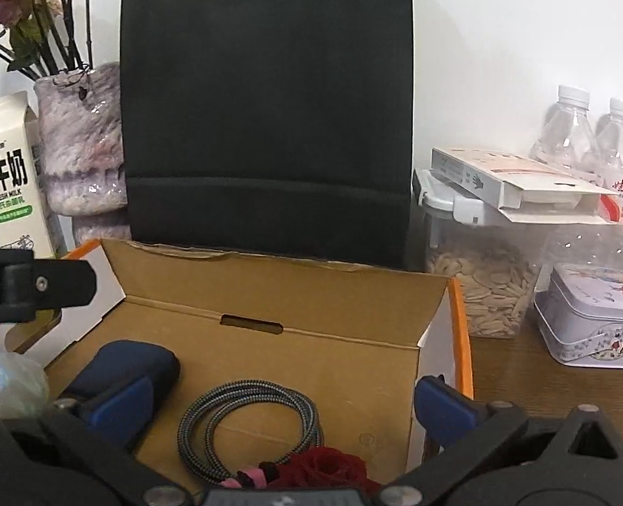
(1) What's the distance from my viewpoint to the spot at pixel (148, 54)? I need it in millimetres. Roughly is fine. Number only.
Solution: 295
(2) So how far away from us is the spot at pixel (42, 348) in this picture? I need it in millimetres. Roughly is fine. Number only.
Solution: 275
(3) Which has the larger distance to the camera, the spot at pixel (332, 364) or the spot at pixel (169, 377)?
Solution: spot at pixel (332, 364)
